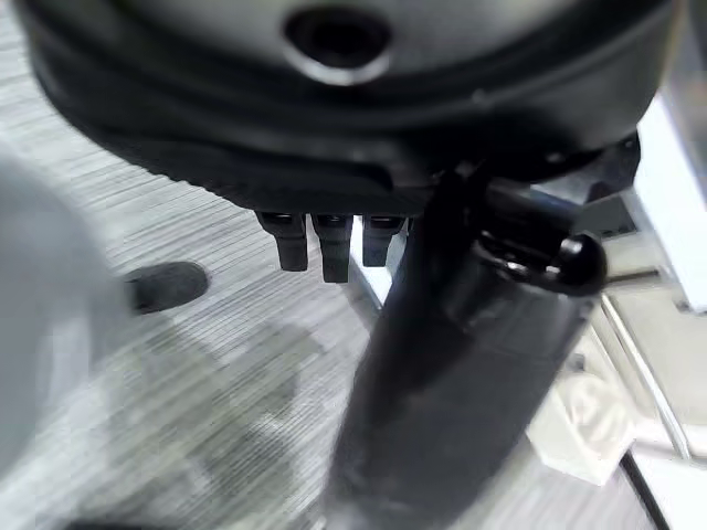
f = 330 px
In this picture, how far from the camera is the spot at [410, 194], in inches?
Close to 2.7 in.
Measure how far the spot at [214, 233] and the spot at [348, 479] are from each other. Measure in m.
Looks like 0.582 m.
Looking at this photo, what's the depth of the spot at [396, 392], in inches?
Somewhere near 2.8 in.
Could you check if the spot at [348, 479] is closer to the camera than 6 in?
Yes
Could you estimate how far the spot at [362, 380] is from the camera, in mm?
Maybe 83 mm.
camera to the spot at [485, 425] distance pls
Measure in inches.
Around 2.7 in.
